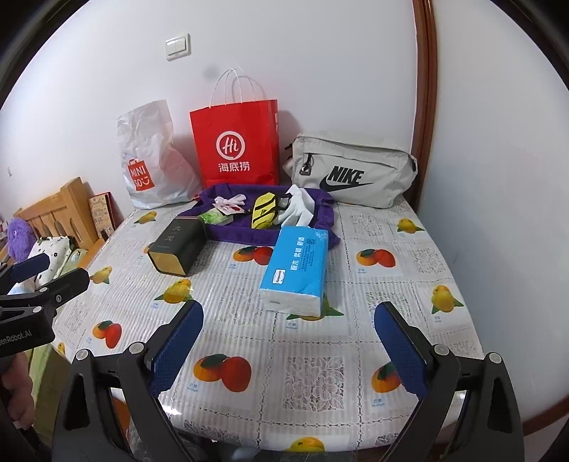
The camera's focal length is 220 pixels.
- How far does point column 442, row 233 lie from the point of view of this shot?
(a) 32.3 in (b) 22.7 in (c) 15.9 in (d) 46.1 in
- (b)
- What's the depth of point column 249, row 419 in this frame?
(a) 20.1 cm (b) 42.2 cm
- (a)
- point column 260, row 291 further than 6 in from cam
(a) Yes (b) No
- (a)
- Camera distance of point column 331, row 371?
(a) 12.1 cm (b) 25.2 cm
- (b)
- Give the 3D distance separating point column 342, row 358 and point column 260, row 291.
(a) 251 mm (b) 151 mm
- (b)
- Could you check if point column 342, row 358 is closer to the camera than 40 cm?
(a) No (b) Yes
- (b)
